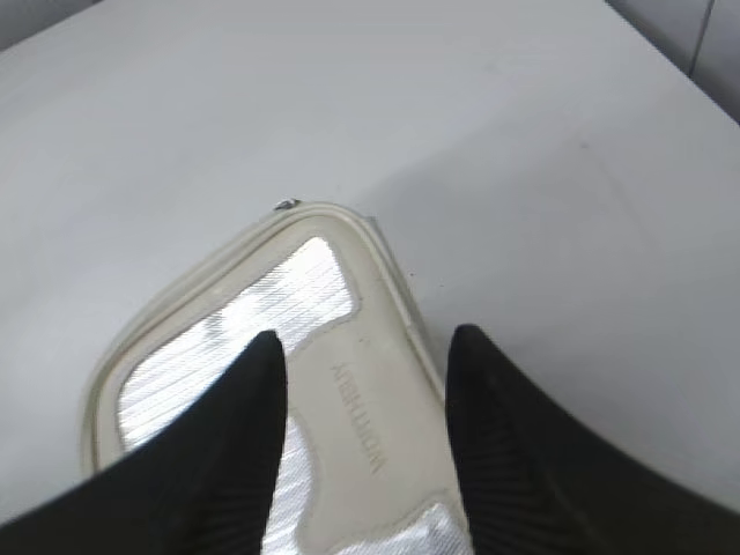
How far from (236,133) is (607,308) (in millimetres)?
296

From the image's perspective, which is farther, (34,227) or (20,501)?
(34,227)

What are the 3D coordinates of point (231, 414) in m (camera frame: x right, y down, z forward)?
(-0.021, 0.024, 0.085)

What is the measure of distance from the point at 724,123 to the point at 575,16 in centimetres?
12.2

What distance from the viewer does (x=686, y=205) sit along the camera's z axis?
297 mm

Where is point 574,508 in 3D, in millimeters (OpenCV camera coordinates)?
(22, 27, 62)

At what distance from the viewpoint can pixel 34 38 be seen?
61.4 centimetres

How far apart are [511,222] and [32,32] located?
59.1 centimetres

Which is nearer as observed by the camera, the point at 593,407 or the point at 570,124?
the point at 593,407

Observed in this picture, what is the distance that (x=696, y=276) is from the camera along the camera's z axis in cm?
28.0

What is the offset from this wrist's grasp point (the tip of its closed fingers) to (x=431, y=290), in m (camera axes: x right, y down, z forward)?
(0.035, -0.006, 0.203)

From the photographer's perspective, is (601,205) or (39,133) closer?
(601,205)

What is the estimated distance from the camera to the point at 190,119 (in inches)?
18.29

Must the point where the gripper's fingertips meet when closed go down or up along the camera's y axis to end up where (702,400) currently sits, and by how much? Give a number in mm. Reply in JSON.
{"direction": "down", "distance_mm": 39}

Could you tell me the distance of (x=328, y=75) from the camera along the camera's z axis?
431 mm

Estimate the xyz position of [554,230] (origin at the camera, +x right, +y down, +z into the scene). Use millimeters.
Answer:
(101, -14, 316)

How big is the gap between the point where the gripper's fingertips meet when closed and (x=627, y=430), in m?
0.191

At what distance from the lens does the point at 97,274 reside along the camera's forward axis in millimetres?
424

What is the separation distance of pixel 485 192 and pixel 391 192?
0.198 feet

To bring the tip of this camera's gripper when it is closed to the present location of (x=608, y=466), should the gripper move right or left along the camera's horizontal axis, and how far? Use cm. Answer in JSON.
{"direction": "right", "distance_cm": 3.0}

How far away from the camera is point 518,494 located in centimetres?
7.3

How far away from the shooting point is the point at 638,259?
0.293 metres

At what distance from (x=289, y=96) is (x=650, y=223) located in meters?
0.271

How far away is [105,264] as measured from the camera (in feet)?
1.399

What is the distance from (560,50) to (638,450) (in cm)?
24.7

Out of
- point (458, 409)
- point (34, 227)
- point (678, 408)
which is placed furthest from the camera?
point (34, 227)

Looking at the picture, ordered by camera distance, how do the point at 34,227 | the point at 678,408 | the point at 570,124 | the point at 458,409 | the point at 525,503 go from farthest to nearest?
the point at 34,227 → the point at 570,124 → the point at 678,408 → the point at 458,409 → the point at 525,503
